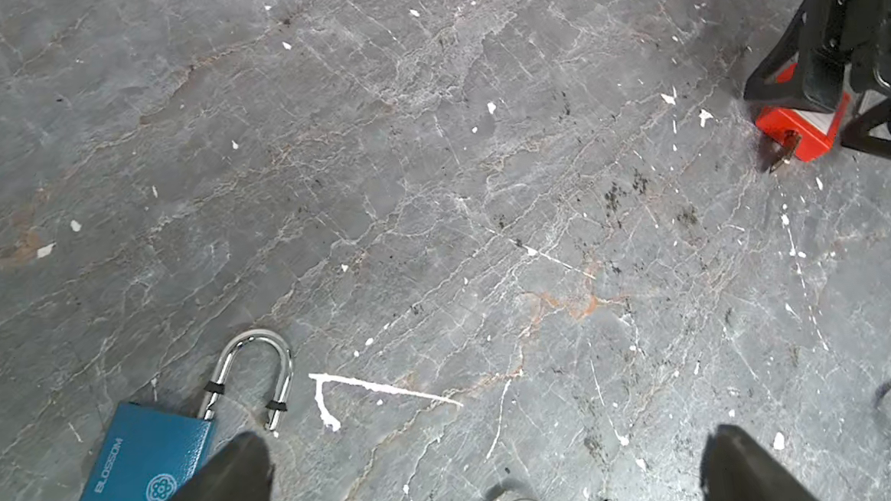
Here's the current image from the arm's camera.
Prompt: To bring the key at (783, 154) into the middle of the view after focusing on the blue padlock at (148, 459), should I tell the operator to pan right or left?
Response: right

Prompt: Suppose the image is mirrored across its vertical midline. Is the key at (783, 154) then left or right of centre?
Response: left

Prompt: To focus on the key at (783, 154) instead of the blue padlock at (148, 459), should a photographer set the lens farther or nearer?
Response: farther

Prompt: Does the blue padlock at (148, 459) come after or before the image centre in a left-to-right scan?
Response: before

